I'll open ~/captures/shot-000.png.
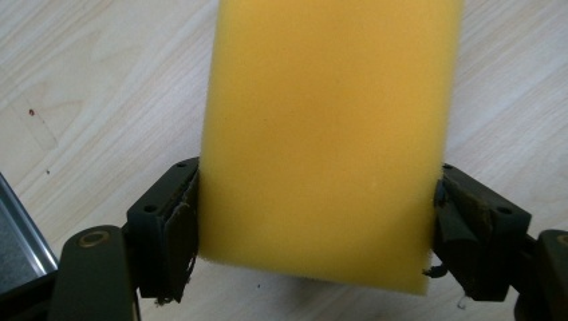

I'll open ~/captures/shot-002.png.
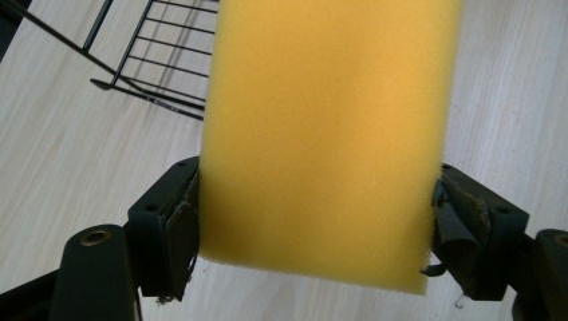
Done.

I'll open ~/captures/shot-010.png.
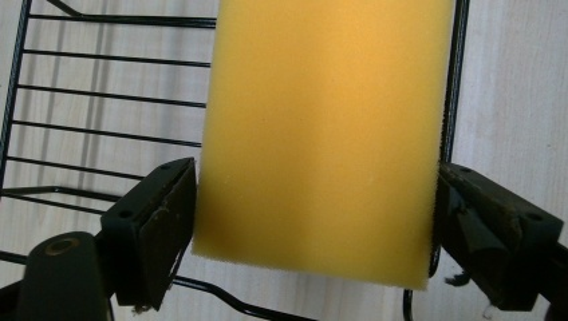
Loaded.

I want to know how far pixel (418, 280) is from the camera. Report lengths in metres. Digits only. 0.080
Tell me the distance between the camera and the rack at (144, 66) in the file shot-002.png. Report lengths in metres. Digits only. 0.272
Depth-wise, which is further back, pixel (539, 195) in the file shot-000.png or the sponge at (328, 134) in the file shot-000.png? pixel (539, 195) in the file shot-000.png
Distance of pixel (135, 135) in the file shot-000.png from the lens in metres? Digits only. 0.145
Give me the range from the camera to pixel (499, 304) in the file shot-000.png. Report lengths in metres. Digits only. 0.114
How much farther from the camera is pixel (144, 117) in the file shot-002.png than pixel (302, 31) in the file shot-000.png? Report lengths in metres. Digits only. 0.180
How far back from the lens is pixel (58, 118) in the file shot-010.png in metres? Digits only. 0.177
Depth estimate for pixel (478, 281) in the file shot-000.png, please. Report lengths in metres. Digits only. 0.069
